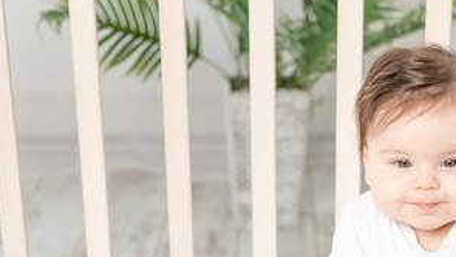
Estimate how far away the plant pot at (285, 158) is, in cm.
261.1
